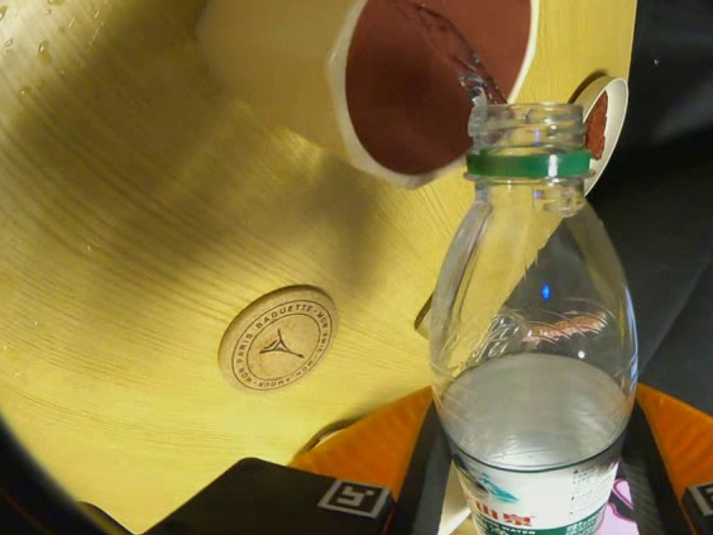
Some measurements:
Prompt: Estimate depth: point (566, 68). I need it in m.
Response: 0.349 metres.

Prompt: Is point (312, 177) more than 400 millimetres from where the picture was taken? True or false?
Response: False.

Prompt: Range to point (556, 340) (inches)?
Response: 3.2 inches from the camera.

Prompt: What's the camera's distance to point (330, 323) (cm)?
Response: Approximately 30.4 centimetres.

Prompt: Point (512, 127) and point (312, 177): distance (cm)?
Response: Somewhere around 16.3 centimetres.

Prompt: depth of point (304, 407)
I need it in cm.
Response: Around 32.3 centimetres.

